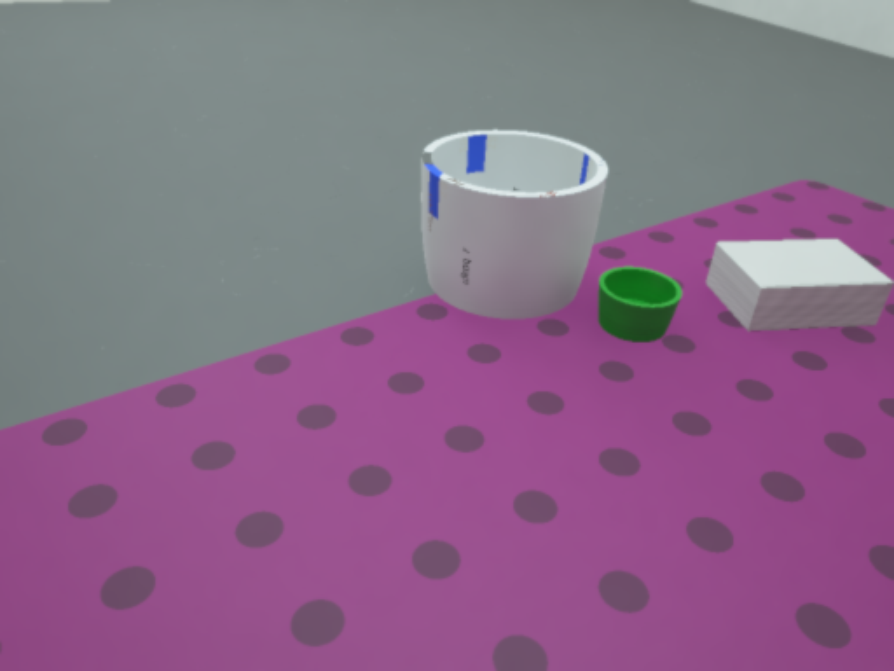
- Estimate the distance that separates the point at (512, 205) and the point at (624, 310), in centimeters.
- 7.2 cm
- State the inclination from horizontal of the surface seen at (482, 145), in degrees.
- 90 degrees
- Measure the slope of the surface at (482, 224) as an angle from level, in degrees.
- 89 degrees
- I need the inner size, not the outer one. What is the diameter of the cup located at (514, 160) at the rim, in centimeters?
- 8.2 cm
